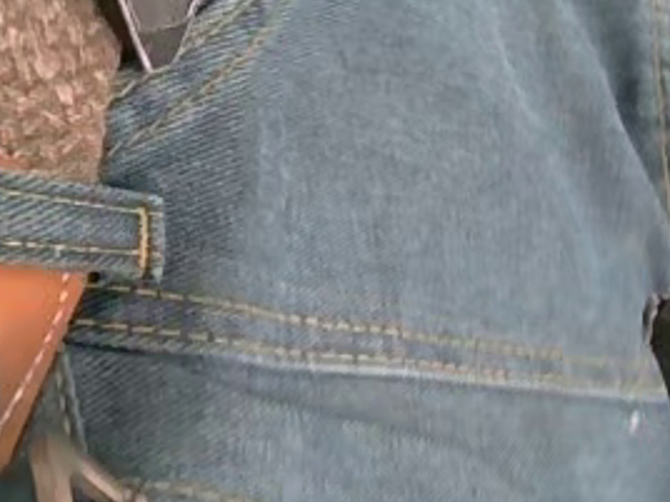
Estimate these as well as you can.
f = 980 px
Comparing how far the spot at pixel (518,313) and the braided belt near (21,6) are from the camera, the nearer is the braided belt near (21,6).
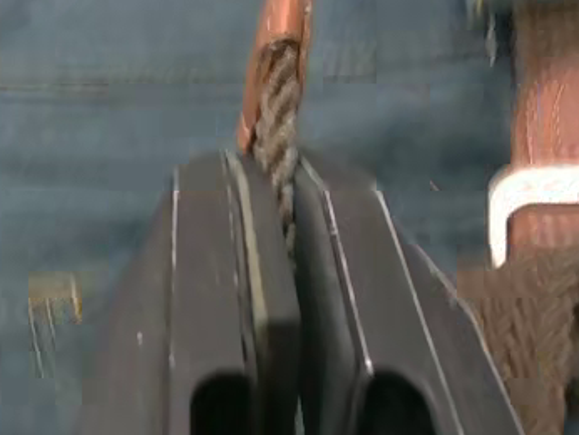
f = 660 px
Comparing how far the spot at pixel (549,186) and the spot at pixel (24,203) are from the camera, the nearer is the spot at pixel (549,186).
